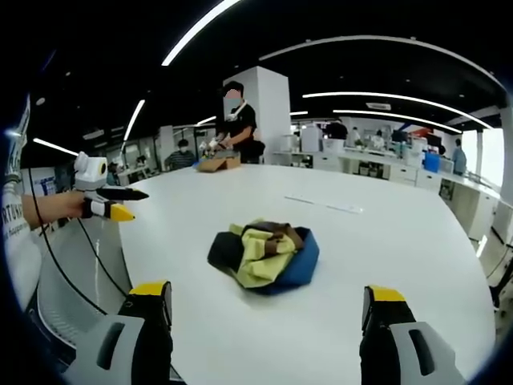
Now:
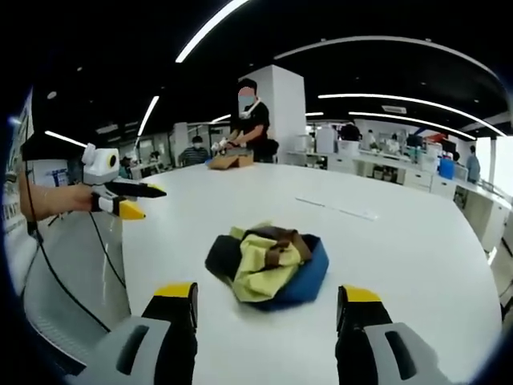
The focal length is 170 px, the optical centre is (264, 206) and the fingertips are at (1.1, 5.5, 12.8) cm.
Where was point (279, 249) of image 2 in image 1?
[276, 240]
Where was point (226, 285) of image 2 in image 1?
[228, 275]
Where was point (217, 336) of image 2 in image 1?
[226, 320]
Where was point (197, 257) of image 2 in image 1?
[199, 254]
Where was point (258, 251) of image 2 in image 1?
[258, 242]
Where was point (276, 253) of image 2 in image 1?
[273, 243]
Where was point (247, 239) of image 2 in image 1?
[247, 233]
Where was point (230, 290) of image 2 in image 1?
[233, 279]
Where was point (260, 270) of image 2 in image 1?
[260, 258]
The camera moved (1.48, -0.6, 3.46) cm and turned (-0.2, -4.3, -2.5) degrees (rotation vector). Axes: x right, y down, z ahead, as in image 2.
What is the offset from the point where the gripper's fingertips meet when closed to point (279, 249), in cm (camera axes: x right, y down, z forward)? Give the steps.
In image 1: (276, 240)
Lens distortion: small
With the camera's turn undone = (276, 240) rotated by (0.2, 4.3, 2.5) degrees = (287, 240)
Shift in y = 240 − 249 = -9 px, too small to triangulate
Depth by eye ≈ 23.1 cm
Right of the camera ≈ 2.1 cm
Down from the camera ≈ 6.0 cm
From the fingertips = (right, down, depth) − fingertips = (2.1, 6.0, 23.1) − (1.1, 5.5, 12.8) = (1.0, 0.5, 10.3) cm
Between the fingers? no
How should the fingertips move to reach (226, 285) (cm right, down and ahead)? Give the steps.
In image 1: (228, 275)
Lens distortion: small
With the camera's turn undone = (228, 275) rotated by (0.2, 4.3, 2.5) degrees = (238, 272)
Shift in y = 272 − 285 = -13 px
Pixels from centre = 272 − 206 = 66 px
Depth = (focal length × move down − pixels from centre × move ahead) / shift = (170 × (-0.6) − 66 × 3.46) / (-13) = (-102 − 228.36) / (-13) = -330.36 / (-13) = 25.4 cm
Right of the camera ≈ -6.3 cm
Down from the camera ≈ 12.9 cm
From the fingertips = (right, down, depth) − fingertips = (-6.3, 12.9, 25.4) − (1.1, 5.5, 12.8) = (-7.4, 7.4, 12.6) cm
Between the fingers? no
